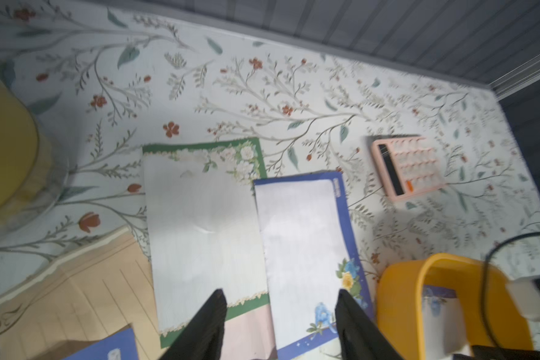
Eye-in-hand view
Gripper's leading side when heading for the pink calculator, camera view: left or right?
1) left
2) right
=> 2
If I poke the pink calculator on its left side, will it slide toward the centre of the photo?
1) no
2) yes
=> 1
